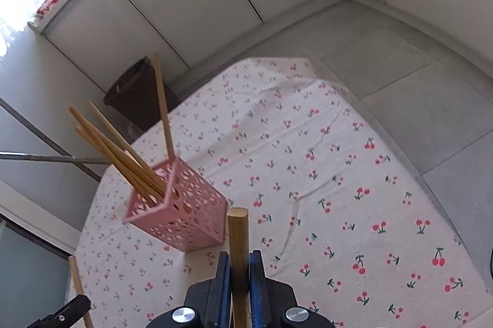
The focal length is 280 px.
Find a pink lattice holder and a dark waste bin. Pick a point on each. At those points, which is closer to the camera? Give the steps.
Pink lattice holder: pixel (188, 221), depth ~ 29.3 cm
Dark waste bin: pixel (132, 94), depth ~ 94.8 cm
Compare the depths: 29.3 < 94.8
Answer: pink lattice holder
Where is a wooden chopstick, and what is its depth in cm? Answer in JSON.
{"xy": [170, 154], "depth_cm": 29.8}
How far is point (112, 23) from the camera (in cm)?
94.6
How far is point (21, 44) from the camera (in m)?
0.748
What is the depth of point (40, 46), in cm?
85.0
